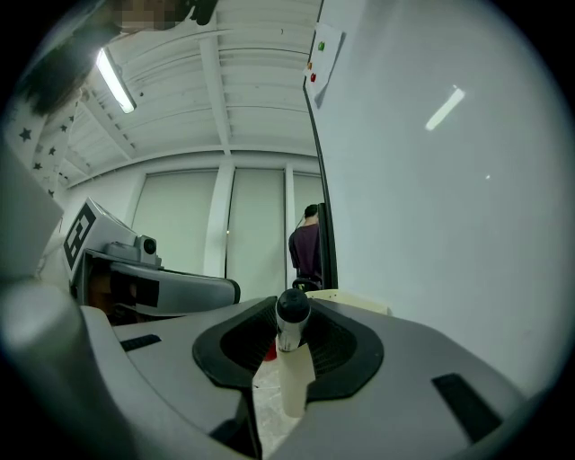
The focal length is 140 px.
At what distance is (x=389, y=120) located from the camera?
94mm

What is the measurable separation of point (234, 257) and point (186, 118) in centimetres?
211.1

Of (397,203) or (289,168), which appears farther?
(289,168)

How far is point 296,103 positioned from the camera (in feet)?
4.38

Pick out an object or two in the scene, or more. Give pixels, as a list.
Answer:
- black cap [293, 305]

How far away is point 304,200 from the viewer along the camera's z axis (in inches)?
83.08

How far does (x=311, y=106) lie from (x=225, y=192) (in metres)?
1.72

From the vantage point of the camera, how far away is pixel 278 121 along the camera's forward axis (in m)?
1.57

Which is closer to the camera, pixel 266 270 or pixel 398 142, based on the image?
pixel 398 142

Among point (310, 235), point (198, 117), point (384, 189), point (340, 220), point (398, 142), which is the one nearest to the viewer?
point (398, 142)

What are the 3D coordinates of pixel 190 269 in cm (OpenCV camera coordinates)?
(-138.8, 58.9, 164.3)

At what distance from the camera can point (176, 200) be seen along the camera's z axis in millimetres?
1766

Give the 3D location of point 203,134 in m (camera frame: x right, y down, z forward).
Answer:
(-1.287, -1.428, 1.609)

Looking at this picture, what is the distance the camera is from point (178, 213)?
1.74 meters

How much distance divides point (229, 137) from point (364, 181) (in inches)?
86.87

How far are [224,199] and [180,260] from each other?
111.2 centimetres

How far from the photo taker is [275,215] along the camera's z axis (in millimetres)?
2004

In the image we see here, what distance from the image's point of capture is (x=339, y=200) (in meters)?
0.21
